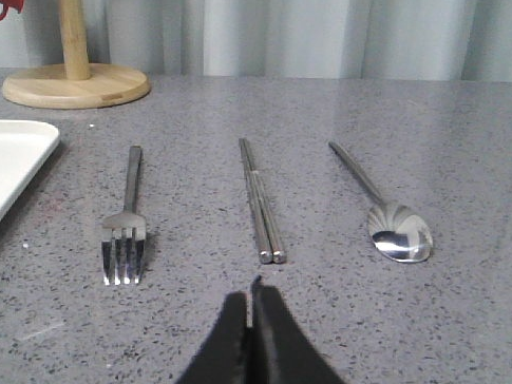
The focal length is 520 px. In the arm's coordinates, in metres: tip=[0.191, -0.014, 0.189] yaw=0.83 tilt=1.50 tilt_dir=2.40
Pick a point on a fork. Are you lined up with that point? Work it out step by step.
Fork: at (127, 218)
Going straight down, the gripper lands: below the image
Error right in the image ~ -0.070 m
Error up in the image ~ 0.169 m
Image right, in the arm's axes = (cos(yaw), sin(yaw)) = (cos(0.83), sin(0.83)) = (0.675, 0.738)
Image up, in the arm's axes = (-sin(yaw), cos(yaw)) = (-0.738, 0.675)
Move = error right * image right + error up * image up = -0.070 * (0.675, 0.738) + 0.169 * (-0.738, 0.675) = (-0.172, 0.062) m
New position = tip + move = (0.191, -0.014) + (-0.172, 0.062) = (0.019, 0.048) m
Distance to move = sqrt((-0.172)**2 + 0.062**2) = 0.183 m
Lined up (within 0.02 m)? 0.183 >= 0.02, so no
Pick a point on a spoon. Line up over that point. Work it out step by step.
Spoon: at (390, 221)
Going straight down, the gripper lands: below the image
Error right in the image ~ 0.085 m
Error up in the image ~ 0.187 m
Image right, in the arm's axes = (cos(yaw), sin(yaw)) = (cos(0.83), sin(0.83)) = (0.675, 0.738)
Image up, in the arm's axes = (-sin(yaw), cos(yaw)) = (-0.738, 0.675)
Move = error right * image right + error up * image up = 0.085 * (0.675, 0.738) + 0.187 * (-0.738, 0.675) = (-0.081, 0.189) m
New position = tip + move = (0.191, -0.014) + (-0.081, 0.189) = (0.110, 0.175) m
Distance to move = sqrt((-0.081)**2 + 0.189**2) = 0.206 m
Lined up to begin with (within 0.02 m)? 0.206 >= 0.02, so no
